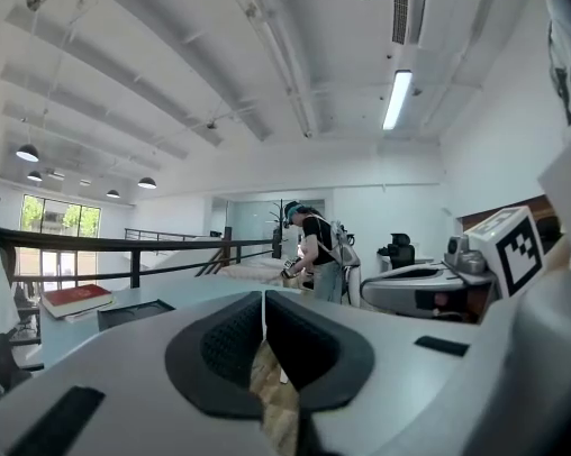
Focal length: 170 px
Point [186, 145] has a depth from the camera of 14 feet.
Point [255, 64] has a depth from the camera of 6 feet.
Point [265, 57] has a depth from the camera of 6 feet.
Point [343, 192] has a depth from the camera of 12 feet.
